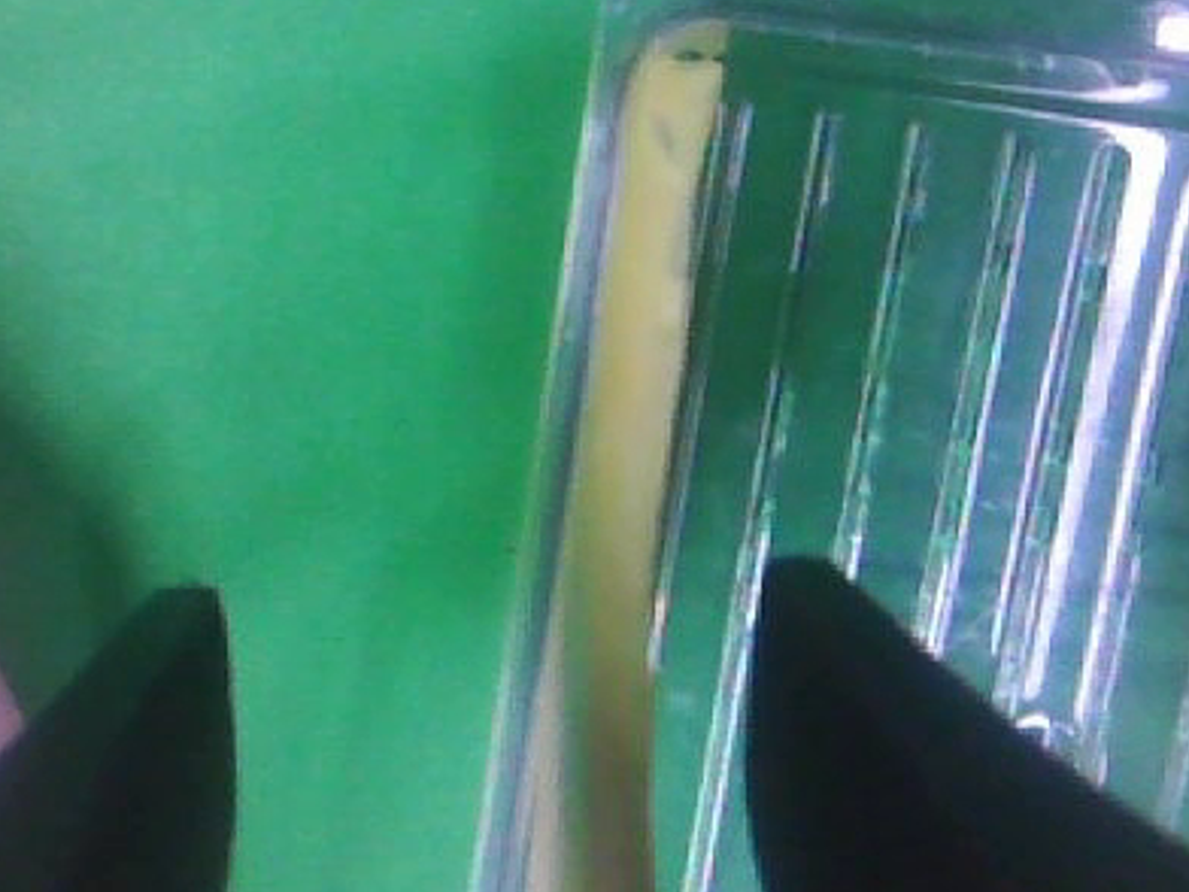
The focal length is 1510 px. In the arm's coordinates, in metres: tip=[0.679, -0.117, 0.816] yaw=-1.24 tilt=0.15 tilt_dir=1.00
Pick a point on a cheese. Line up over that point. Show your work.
Cheese: at (611, 647)
Going straight down, the gripper lands at: (508, 404)
Offset right in the picture ≈ 0.011 m
Offset up in the picture ≈ 0.008 m (measured parallel to the ground, though from here the point appears below the landing spot)
Picture right, in the arm's axes = (cos(yaw), sin(yaw)) = (cos(-1.24), sin(-1.24)) = (0.325, -0.946)
Picture up, in the arm's axes = (-sin(yaw), cos(yaw)) = (0.946, 0.325)
Move = offset right · picture right + offset up · picture up = 0.011 · (0.325, -0.946) + 0.008 · (0.946, 0.325) = (0.011, -0.008) m
Target = tip + move = (0.679, -0.117) + (0.011, -0.008) = (0.690, -0.125) m
Length of the move = √(0.011² + (-0.008)²) = 0.014 m
Already lined up (within 0.02 m)? 0.014 < 0.02, so yes
